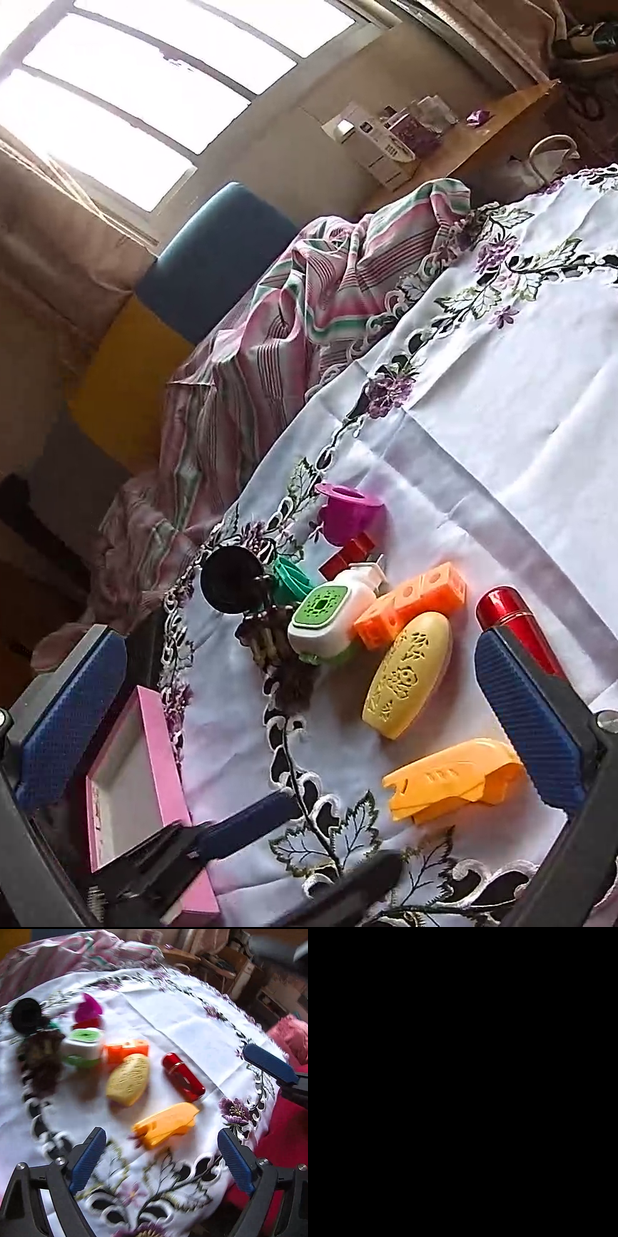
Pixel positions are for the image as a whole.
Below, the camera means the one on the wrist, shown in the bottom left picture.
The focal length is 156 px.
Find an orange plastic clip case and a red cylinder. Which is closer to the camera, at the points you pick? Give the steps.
Orange plastic clip case: at (166, 1124), depth ~ 15.0 cm
Red cylinder: at (182, 1076), depth ~ 20.0 cm
Compare the depths: 15.0 < 20.0
Answer: orange plastic clip case
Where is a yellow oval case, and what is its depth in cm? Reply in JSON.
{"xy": [128, 1079], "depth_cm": 16.8}
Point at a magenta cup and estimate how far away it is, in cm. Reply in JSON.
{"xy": [88, 1009], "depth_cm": 21.8}
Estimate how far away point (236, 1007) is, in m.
0.461
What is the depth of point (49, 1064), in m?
0.176
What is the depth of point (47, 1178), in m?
0.050
